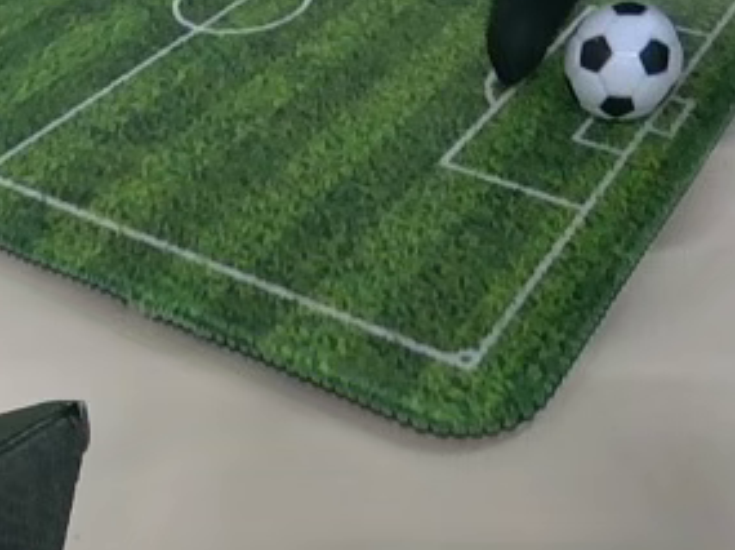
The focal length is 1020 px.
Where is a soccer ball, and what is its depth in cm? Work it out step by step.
Position in the image: (625, 55)
Edge pixels: (624, 3), (624, 120)
Apparent size = 120 − 3 = 117 px
Physical size ≈ 2.2 cm
Distance = focal length × physical size ÷ apparent size = 1020 × 2.2 ÷ 117 = 19.2 cm
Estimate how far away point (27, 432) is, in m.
0.089
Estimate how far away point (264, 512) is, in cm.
13.8
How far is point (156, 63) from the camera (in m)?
0.219
